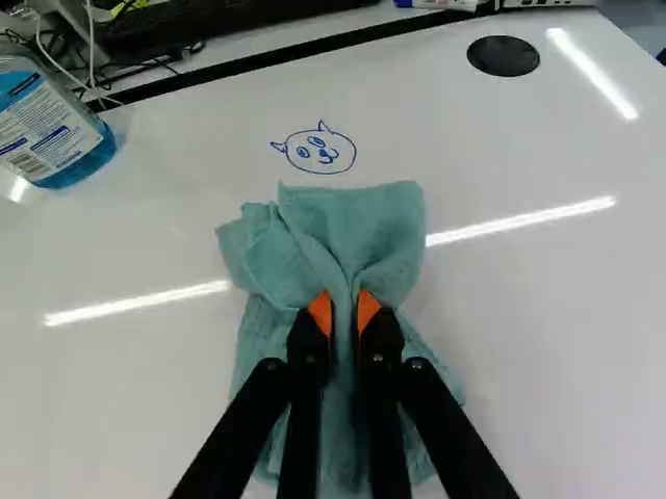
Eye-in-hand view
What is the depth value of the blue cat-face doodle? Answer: Around 284 millimetres.
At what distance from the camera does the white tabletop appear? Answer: Around 197 millimetres.
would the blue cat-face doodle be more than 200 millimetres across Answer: Nope.
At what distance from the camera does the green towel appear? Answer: Around 177 millimetres.
